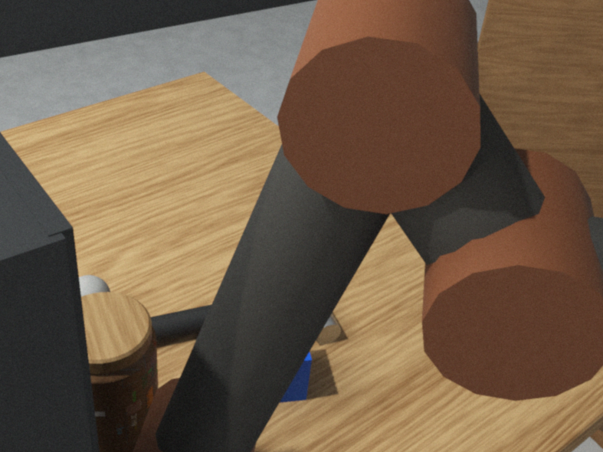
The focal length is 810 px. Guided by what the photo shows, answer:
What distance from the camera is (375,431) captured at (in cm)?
71.7

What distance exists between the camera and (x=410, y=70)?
0.288 meters

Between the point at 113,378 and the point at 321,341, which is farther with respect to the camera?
the point at 321,341

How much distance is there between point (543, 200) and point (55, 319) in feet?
0.663

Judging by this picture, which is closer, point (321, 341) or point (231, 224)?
point (321, 341)

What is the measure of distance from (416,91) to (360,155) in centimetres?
3.5

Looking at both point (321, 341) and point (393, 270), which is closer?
point (321, 341)

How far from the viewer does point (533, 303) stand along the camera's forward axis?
317mm

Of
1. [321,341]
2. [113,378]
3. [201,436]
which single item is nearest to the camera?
[201,436]

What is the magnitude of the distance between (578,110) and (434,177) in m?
1.286

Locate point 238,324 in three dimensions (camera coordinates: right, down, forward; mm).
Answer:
(-32, 49, 405)

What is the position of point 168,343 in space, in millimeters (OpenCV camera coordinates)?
(-128, 113, 776)

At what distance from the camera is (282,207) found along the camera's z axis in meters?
0.360

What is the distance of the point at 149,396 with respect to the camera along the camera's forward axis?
63.2cm

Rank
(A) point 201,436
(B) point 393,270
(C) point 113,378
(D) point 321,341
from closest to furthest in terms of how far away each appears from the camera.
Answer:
(A) point 201,436 → (C) point 113,378 → (D) point 321,341 → (B) point 393,270

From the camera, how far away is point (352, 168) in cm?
31.8

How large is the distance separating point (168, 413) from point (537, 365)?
23.8 centimetres

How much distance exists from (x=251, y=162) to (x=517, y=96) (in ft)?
2.157

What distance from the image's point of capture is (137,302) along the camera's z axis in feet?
2.060

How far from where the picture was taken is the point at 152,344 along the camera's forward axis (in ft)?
2.029

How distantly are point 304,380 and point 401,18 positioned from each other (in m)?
0.475

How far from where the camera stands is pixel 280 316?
1.289 feet

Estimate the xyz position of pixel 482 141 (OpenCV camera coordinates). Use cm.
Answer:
(7.2, -3.4, 32.2)
